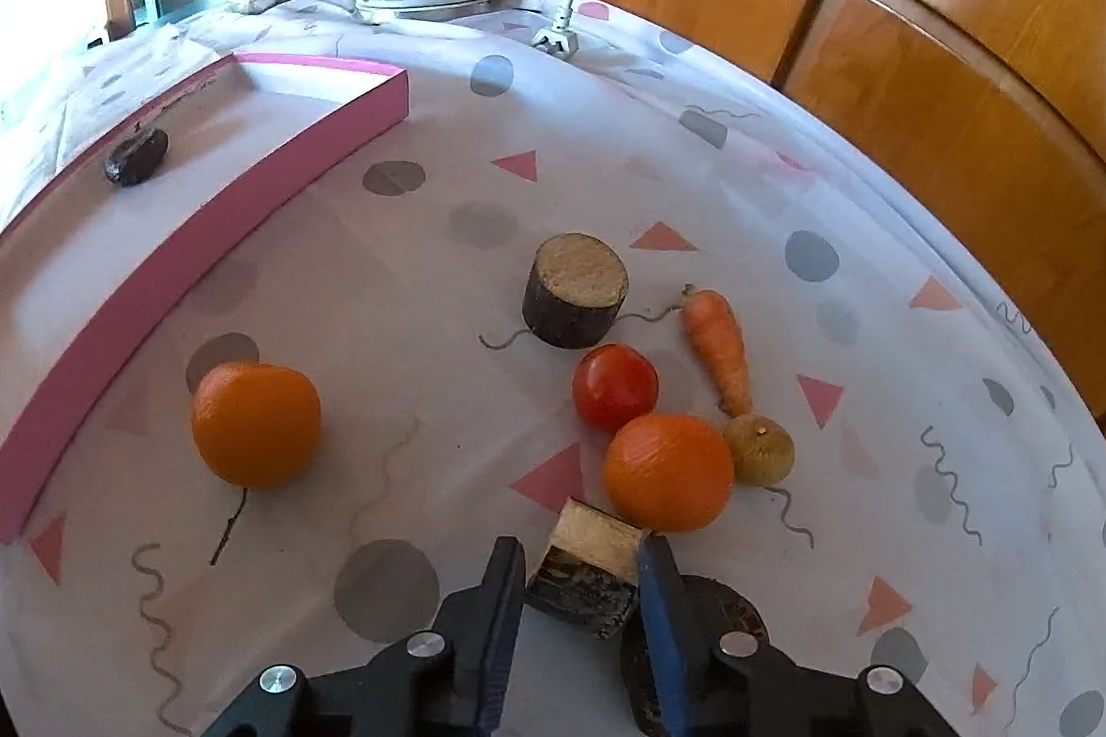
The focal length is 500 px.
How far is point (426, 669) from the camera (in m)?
0.069
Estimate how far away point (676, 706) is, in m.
0.069
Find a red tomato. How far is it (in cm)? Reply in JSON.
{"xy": [614, 382], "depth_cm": 15.9}
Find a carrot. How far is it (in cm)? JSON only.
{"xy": [712, 327], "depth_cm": 18.7}
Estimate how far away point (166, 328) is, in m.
0.147
